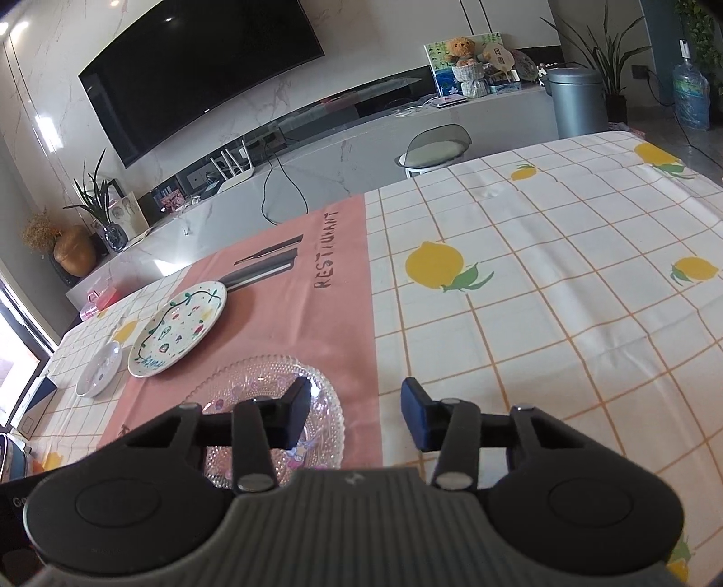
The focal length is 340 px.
<question>Does the point at x=189, y=99 appear deeper in the image than the point at x=599, y=147?</question>
<answer>Yes</answer>
<question>Does the point at x=302, y=283 fall at a range of less than 20 cm from the camera?</question>
<answer>No</answer>
<question>Estimate the camera's range to the point at x=375, y=404. [centimetres]</question>
<answer>18.5 cm</answer>
<question>How far does the point at x=420, y=272 lie from the point of view of this shot, in centimetres?</question>
<answer>26.0 cm</answer>
<question>Can you measure the point at x=599, y=147 to the point at x=189, y=99, in centimetres?</question>
<answer>158.0 cm</answer>
<question>Am I right that the point at x=579, y=196 is closer to the camera than the point at x=86, y=231, or not?</question>
<answer>Yes</answer>
